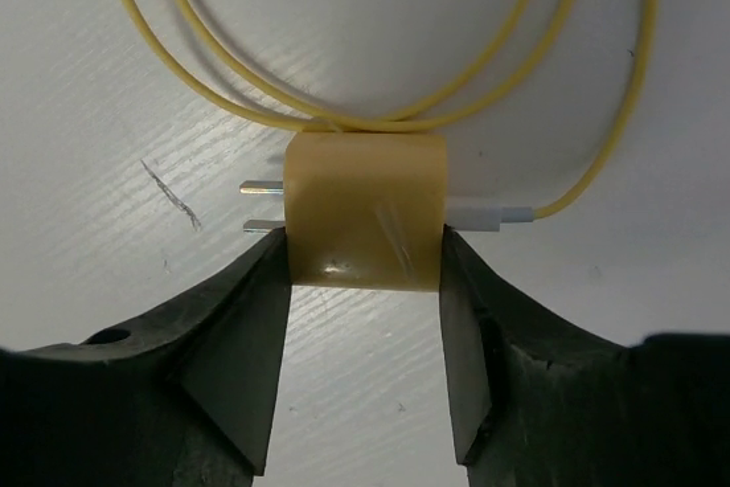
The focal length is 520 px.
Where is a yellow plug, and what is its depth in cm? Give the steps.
Pixel: (366, 211)
Edges: (339, 285), (346, 132)
Size in pixels = √((346 − 339)² + (285 − 132)²) = 153 px
Real size ≈ 4.1 cm
Distance = focal length × real size ÷ size in pixels = 520 × 4.1 ÷ 153 = 13.9 cm
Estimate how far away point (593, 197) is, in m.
0.153
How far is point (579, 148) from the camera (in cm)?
14.8
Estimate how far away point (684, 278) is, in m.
0.161
